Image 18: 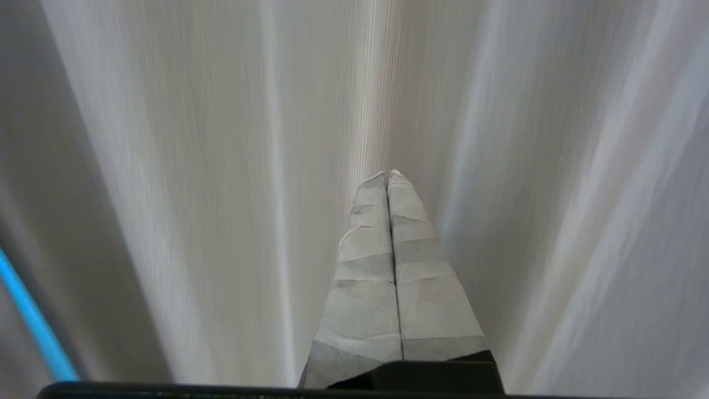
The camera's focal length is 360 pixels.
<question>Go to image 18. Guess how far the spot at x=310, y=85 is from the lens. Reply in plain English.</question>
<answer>The spot at x=310, y=85 sits about 32.0cm away.</answer>
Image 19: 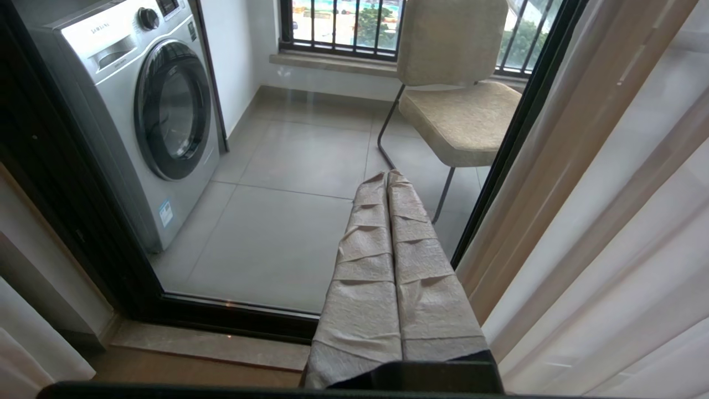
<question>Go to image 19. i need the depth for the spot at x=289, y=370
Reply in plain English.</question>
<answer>The camera is 106.8cm from the spot at x=289, y=370.</answer>
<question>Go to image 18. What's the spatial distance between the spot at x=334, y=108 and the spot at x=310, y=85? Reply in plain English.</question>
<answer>It's about 3.0cm.</answer>
